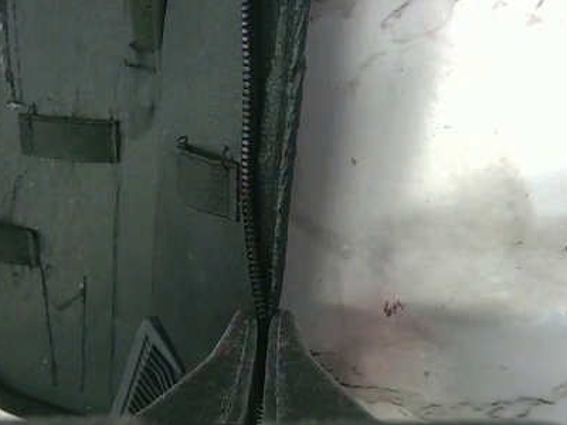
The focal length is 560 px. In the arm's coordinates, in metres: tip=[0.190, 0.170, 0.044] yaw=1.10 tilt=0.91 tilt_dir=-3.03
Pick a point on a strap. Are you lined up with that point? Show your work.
Strap: pixel (6, 244)
Going straight down, the gripper lands at: (330, 300)
Offset right in the image ≈ -0.138 m
Offset up in the image ≈ 0.012 m
Image right, in the arm's axes = (cos(yaw), sin(yaw)) = (cos(1.10), sin(1.10)) = (0.454, 0.891)
Image up, in the arm's axes = (-sin(yaw), cos(yaw)) = (-0.891, 0.454)
Move = offset right × image right + offset up × image up = -0.138 × (0.454, 0.891) + 0.012 × (-0.891, 0.454) = (-0.073, -0.118) m
New position = tip + move = (0.190, 0.170) + (-0.073, -0.118) = (0.117, 0.052) m
Length of the move = √((-0.073)² + (-0.118)²) = 0.139 m
Lined up (within 0.02 m)? 0.139 ≥ 0.02, so no
